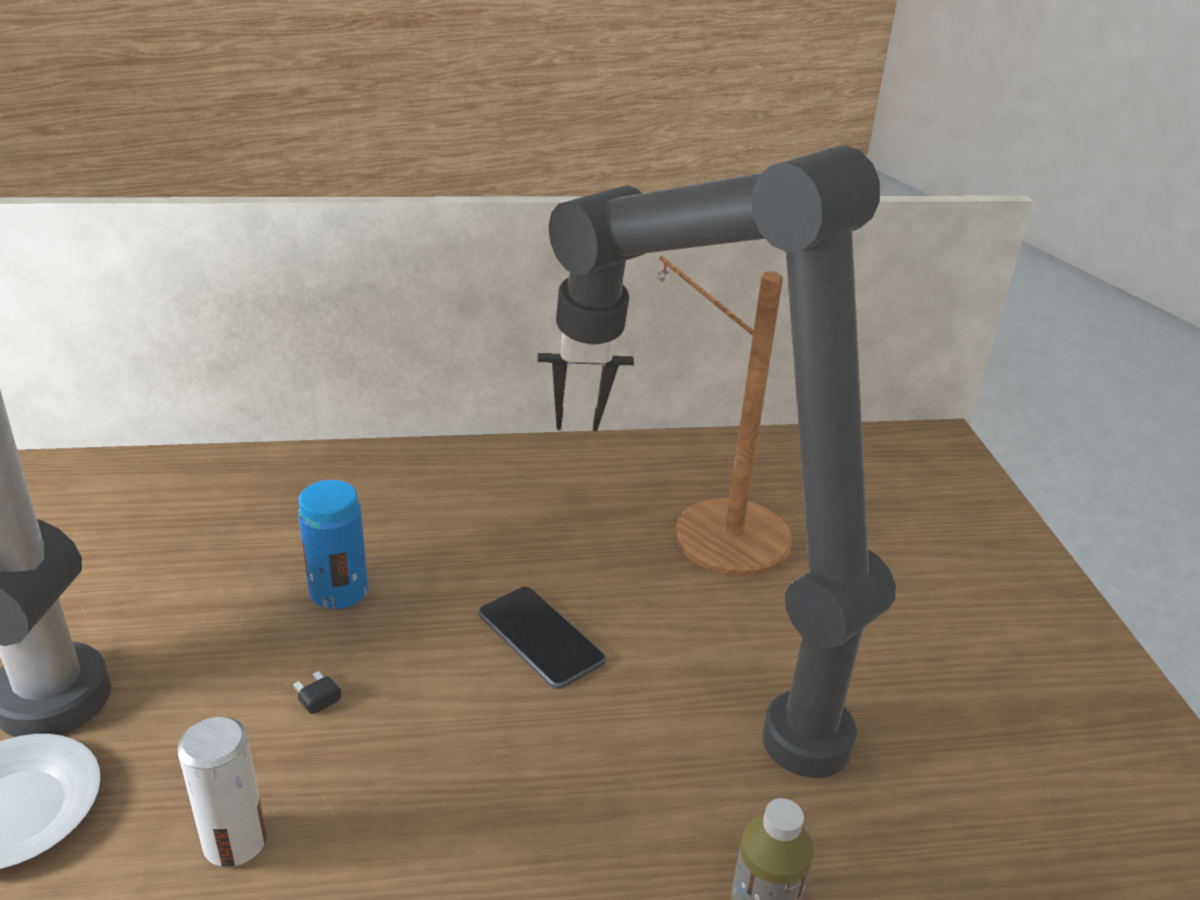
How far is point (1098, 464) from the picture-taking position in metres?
2.940

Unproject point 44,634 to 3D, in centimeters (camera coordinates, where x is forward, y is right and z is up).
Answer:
(97.5, -50.8, -16.9)

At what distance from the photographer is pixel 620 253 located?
948 mm

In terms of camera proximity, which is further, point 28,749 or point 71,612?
point 71,612

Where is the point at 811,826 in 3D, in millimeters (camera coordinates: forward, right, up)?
(971, 193, -343)

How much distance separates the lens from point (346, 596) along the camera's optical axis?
1165 millimetres

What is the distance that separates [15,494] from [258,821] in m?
0.344

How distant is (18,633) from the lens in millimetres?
936

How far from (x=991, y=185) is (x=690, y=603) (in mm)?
3713

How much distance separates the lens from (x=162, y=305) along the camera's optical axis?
1319 mm

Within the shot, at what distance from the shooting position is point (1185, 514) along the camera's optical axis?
276.2 cm

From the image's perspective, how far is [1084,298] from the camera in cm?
385.5

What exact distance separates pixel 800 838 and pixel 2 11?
3.367 metres

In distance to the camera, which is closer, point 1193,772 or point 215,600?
point 1193,772

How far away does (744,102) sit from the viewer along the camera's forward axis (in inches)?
177.14

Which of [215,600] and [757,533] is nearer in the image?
[215,600]

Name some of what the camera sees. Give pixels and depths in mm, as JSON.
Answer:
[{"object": "bottle", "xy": [774, 855], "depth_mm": 833}, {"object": "phone", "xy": [542, 637], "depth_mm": 1146}]

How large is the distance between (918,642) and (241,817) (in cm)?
72.1
